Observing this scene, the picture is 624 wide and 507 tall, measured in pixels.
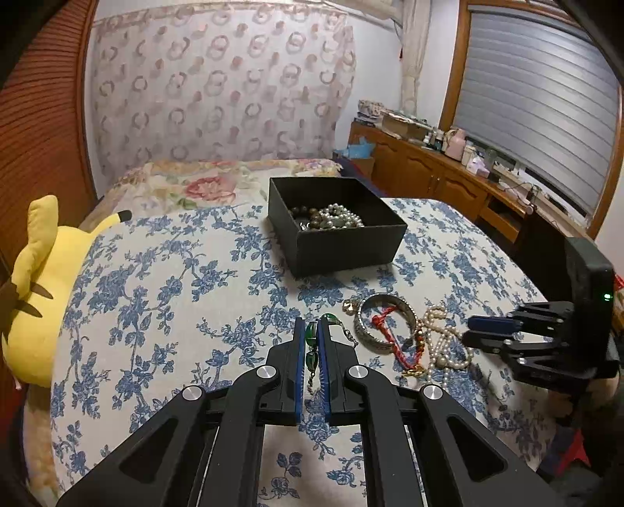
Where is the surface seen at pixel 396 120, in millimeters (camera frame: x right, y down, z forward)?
(664, -1139, 1564)

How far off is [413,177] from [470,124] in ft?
2.48

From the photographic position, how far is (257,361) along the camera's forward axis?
0.17 metres

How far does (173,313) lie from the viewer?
18.8 centimetres

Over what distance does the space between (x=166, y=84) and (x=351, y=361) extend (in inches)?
85.16

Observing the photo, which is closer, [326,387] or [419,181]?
[326,387]

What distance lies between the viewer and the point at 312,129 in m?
1.95

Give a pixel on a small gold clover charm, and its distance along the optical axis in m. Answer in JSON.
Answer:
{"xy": [350, 306], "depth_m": 0.223}

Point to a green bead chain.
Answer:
[310,332]

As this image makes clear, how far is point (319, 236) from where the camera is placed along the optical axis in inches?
8.47

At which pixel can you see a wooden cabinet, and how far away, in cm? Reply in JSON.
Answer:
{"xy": [429, 172], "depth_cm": 141.0}

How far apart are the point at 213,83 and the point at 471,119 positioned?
6.831 feet

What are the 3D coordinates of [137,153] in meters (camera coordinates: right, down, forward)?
(-1.467, -0.941, 1.455)

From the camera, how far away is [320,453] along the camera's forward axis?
0.12 m

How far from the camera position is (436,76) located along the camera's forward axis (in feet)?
4.58

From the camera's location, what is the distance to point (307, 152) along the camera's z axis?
6.840 ft

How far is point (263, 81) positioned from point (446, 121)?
156.9 centimetres

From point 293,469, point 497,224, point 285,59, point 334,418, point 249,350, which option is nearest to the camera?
point 334,418

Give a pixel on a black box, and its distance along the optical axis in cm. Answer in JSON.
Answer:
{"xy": [351, 246], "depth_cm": 23.9}

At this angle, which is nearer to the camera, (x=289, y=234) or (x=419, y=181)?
(x=289, y=234)

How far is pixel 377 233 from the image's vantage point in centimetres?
24.0

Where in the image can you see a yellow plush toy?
(35, 293)
